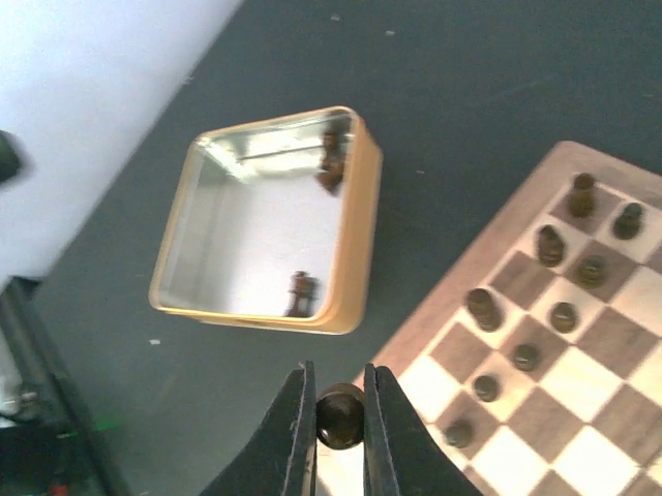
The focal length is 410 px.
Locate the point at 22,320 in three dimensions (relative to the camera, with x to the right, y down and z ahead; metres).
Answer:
(-0.409, 0.096, 0.537)

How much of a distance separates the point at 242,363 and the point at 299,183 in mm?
179

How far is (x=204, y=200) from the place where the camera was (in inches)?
16.68

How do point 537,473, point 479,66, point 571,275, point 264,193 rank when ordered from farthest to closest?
point 264,193 → point 479,66 → point 571,275 → point 537,473

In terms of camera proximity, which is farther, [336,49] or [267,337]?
[336,49]

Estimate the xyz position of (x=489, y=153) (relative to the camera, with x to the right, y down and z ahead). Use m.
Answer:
(0.131, -0.077, 0.323)

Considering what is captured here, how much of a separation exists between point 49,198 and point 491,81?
603 mm

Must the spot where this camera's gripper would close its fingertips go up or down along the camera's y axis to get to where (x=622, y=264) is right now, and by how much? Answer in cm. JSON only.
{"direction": "up", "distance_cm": 2.5}

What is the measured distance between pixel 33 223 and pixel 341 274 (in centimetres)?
53.3

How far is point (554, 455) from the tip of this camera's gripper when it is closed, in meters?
0.191

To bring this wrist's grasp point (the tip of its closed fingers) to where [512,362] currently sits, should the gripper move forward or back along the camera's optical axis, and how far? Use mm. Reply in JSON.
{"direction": "forward", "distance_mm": 148}

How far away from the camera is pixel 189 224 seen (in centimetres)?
40.5

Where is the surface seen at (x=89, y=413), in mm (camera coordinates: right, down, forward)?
(-254, 176, 428)

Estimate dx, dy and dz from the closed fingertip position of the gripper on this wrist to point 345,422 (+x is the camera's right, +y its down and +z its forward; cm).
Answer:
(0.1, 0.5, -0.6)

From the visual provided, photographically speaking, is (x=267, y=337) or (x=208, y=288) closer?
(x=267, y=337)

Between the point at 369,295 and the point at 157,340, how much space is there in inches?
9.31

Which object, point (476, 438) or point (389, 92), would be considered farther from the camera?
point (389, 92)

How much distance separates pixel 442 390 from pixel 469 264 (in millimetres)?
85

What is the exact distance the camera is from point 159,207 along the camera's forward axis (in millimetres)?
496

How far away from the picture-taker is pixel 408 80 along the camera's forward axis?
386mm

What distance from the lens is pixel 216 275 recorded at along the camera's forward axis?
1.347 ft

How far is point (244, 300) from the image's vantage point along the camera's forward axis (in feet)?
1.259

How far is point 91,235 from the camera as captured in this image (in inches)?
21.47

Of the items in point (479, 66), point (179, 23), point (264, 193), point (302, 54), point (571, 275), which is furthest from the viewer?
point (179, 23)

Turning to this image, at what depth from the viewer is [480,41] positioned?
1.193 feet

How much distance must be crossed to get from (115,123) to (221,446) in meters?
0.497

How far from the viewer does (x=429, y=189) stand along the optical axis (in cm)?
33.6
